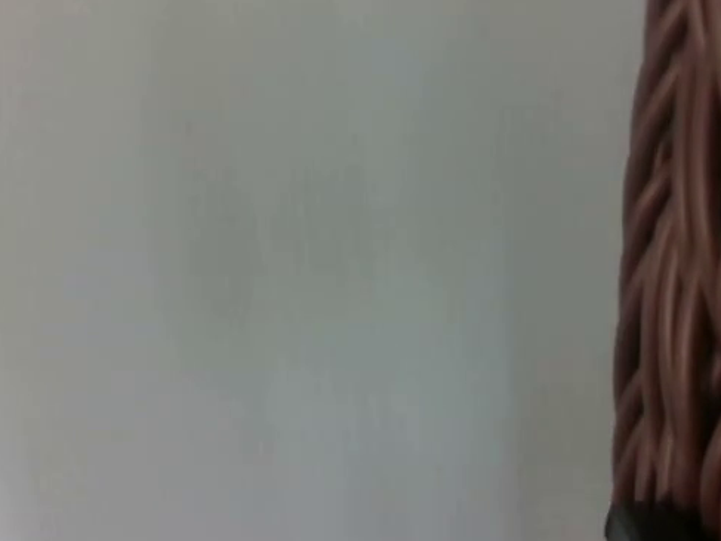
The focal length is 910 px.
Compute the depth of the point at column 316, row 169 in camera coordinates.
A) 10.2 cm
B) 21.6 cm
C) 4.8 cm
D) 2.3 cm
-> B
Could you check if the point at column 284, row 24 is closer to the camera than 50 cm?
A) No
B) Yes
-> B
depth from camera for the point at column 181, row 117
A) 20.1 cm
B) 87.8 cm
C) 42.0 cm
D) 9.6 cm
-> A
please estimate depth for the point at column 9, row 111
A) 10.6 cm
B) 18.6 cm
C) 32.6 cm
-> B
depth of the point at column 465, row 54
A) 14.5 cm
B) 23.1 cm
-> B
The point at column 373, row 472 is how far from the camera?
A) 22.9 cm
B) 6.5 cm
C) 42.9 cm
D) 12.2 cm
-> A
